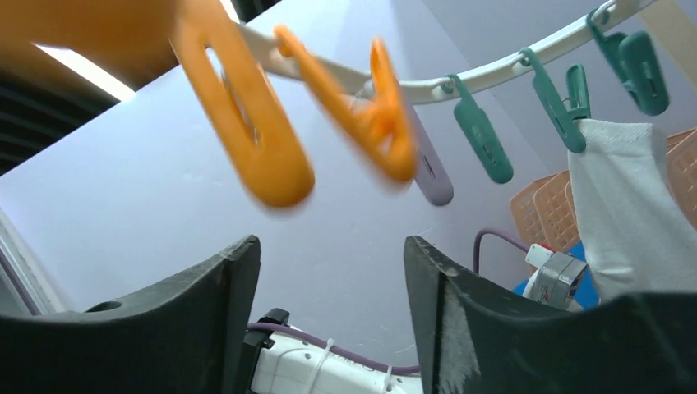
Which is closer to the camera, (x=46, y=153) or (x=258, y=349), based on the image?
(x=258, y=349)

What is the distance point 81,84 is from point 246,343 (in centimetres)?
263.9

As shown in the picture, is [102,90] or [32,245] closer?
[32,245]

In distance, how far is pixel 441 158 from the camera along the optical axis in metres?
0.783

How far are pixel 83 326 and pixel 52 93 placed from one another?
9.280 feet

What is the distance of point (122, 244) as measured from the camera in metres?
0.764

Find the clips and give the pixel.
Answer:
(379, 123)

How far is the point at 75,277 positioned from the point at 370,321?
0.638 meters

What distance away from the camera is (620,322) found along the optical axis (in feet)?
0.122

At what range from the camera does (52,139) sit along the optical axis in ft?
7.858

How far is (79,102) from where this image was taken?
91.64 inches

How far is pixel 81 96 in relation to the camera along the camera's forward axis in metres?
2.313

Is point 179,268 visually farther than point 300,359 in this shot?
Yes

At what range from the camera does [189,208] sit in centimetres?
77.3

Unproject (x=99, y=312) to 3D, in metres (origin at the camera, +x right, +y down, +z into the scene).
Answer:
(-0.049, 0.022, 0.069)

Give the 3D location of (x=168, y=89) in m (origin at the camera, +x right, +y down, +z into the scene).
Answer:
(-0.406, -0.252, 0.796)

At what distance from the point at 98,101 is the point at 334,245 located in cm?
251.0

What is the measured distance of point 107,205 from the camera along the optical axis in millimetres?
771
